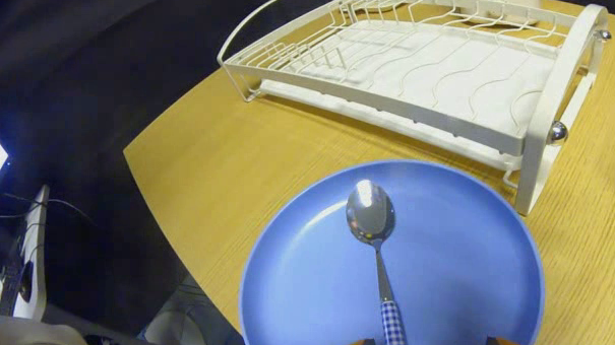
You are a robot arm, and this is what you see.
* **lens-to-white dish rack at x=423, y=65 distance:** 13.3 inches
* **estimated 3D distance, the white dish rack at x=423, y=65 to the metal spoon at x=380, y=263:** 10.2 inches
* **camera depth of the metal spoon at x=380, y=263:** 7.7 inches
* **the blue plate at x=474, y=263 distance from viewpoint:** 6.6 inches
* **the point at x=557, y=202 camera depth:** 7.0 inches
* **the point at x=207, y=318 depth value:** 38.8 inches
